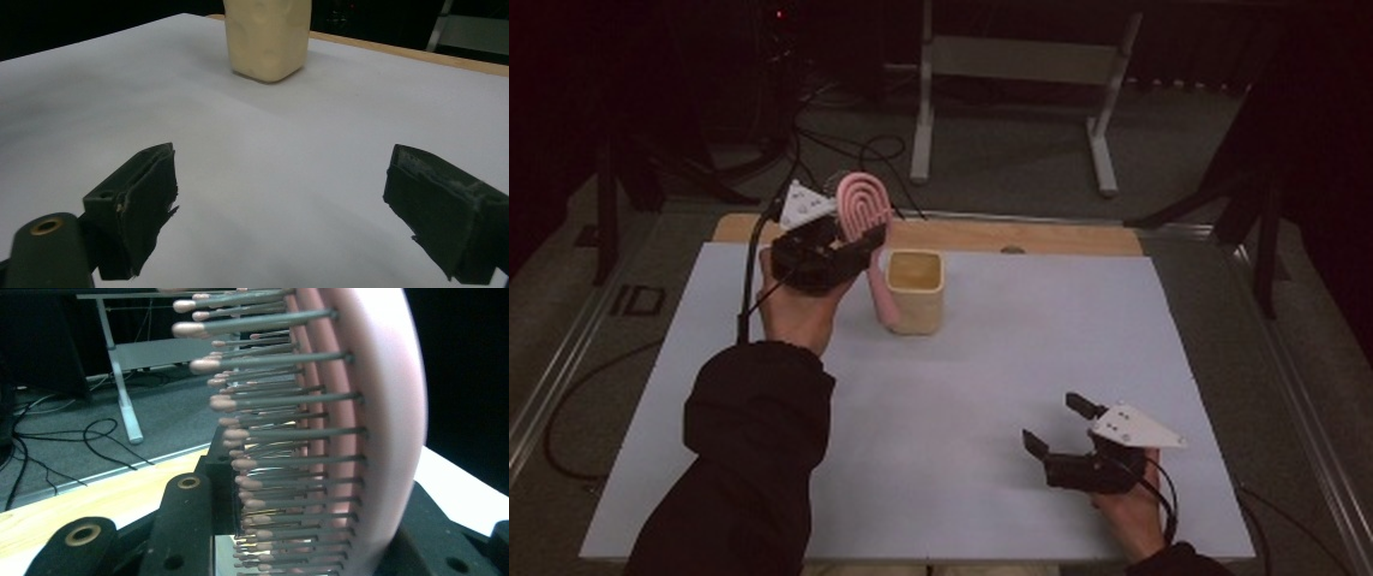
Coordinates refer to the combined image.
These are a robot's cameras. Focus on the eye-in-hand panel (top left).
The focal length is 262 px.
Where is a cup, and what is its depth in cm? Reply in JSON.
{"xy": [268, 36], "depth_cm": 27.8}
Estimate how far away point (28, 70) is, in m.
0.399
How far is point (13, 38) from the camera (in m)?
0.559
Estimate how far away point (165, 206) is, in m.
0.082
